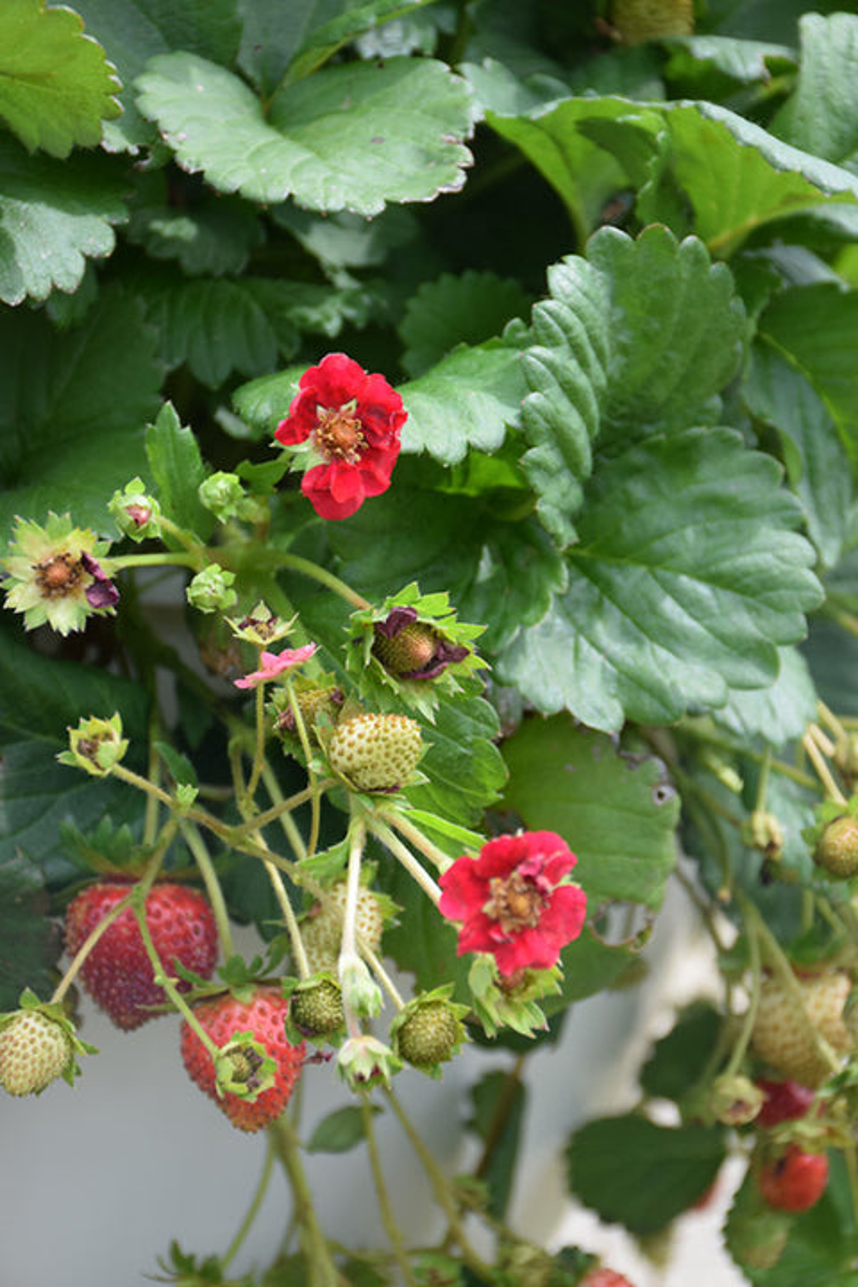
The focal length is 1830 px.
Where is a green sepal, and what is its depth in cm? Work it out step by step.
Location: (399, 685)
Edges: (347, 671), (485, 628)
Apparent size = sqrt((485 - 347)**2 + (671 - 628)**2) = 145 px
True size ~ 2.6 cm
Depth = focal length * true size / apparent size = 1830 * 2.6 / 145 = 32.8 cm
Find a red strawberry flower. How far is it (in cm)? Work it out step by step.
Location: (344, 433)
Edges: (342, 354), (345, 517)
Apparent size = sqrt((345 - 342)**2 + (517 - 354)**2) = 163 px
True size ~ 3.0 cm
Depth = focal length * true size / apparent size = 1830 * 3.0 / 163 = 33.7 cm
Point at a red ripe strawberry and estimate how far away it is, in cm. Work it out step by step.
Location: (127, 950)
Edges: (81, 975), (210, 912)
Apparent size = sqrt((210 - 81)**2 + (975 - 912)**2) = 144 px
True size ~ 2.9 cm
Depth = focal length * true size / apparent size = 1830 * 2.9 / 144 = 36.9 cm
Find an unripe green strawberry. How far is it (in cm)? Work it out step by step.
Location: (796, 1032)
Edges: (780, 1073), (826, 971)
Apparent size = sqrt((826 - 780)**2 + (1073 - 971)**2) = 112 px
True size ~ 2.7 cm
Depth = focal length * true size / apparent size = 1830 * 2.7 / 112 = 44.1 cm
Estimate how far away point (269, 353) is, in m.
0.423
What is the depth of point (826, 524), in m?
0.450
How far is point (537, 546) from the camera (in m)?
0.398
